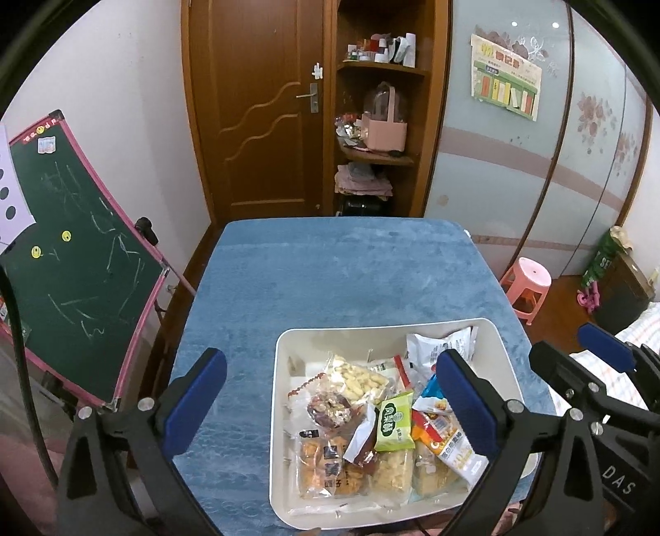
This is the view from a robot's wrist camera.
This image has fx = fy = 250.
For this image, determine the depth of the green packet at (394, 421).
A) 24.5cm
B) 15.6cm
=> A
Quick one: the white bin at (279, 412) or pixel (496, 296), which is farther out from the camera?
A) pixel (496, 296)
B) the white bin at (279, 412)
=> A
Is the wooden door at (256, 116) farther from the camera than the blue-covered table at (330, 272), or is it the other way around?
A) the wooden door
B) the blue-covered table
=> A
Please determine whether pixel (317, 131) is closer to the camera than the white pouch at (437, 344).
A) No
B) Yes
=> A
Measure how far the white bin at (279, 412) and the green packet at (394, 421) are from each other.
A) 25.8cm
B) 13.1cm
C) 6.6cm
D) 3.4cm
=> B
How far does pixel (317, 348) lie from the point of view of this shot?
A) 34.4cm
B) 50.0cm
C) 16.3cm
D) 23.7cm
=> A
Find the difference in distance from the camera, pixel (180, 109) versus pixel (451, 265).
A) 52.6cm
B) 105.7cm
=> A
